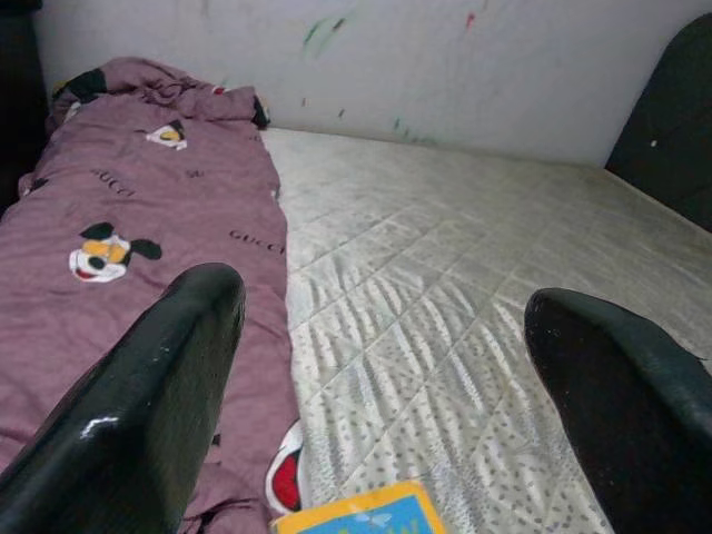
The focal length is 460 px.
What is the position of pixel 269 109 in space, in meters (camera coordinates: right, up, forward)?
(-0.256, 0.448, 1.308)

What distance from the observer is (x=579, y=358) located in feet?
0.263

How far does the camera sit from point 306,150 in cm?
121.3

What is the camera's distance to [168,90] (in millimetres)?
1133

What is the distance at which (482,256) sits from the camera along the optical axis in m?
0.914

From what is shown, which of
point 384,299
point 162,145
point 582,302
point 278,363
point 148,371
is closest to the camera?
point 148,371

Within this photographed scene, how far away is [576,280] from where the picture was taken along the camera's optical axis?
2.988 ft

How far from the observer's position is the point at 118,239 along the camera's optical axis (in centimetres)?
68.2

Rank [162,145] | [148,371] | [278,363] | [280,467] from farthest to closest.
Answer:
[162,145], [278,363], [280,467], [148,371]

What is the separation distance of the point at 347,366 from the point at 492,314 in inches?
11.52

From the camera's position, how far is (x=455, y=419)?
552 mm

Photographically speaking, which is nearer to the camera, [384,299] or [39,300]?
[39,300]

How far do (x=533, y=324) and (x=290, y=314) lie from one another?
22.67 inches

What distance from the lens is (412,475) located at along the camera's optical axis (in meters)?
0.479

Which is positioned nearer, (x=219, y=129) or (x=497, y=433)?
(x=497, y=433)

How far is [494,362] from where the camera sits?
653 millimetres

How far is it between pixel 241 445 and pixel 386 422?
17.2cm

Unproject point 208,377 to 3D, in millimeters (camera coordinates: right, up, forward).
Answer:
(-27, -21, 81)

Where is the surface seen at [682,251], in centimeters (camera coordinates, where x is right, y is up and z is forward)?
(84.5, 3.0, 116.2)

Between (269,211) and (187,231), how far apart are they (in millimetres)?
165

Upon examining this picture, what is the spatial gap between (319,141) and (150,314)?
4.174 ft

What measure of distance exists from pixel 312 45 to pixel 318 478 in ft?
3.747

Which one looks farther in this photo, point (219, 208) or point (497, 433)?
point (219, 208)
